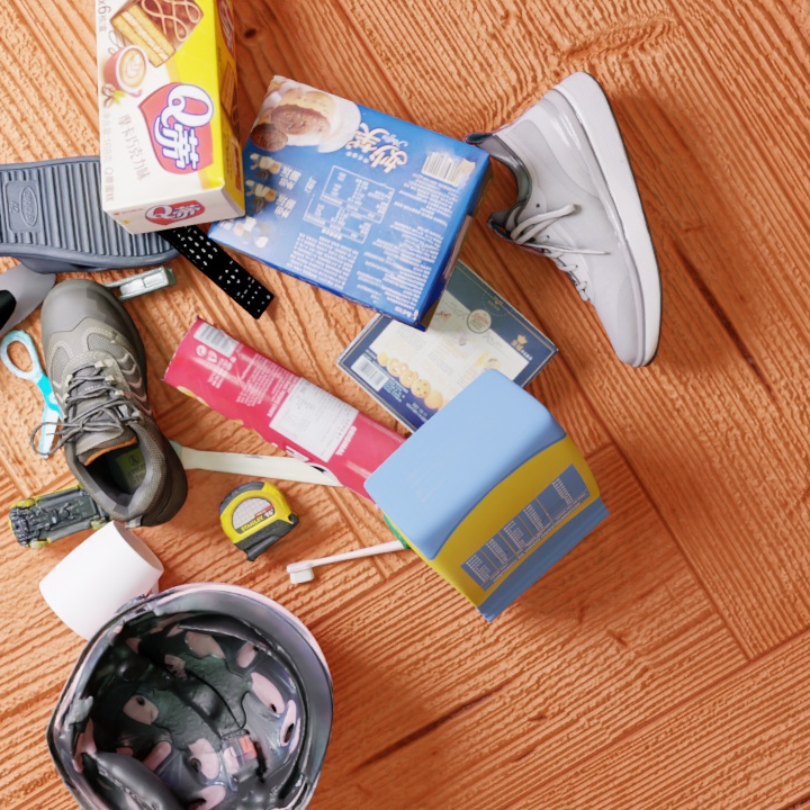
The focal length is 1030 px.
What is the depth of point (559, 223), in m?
0.87
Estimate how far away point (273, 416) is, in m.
0.90
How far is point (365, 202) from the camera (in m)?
0.86
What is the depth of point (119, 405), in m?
0.85
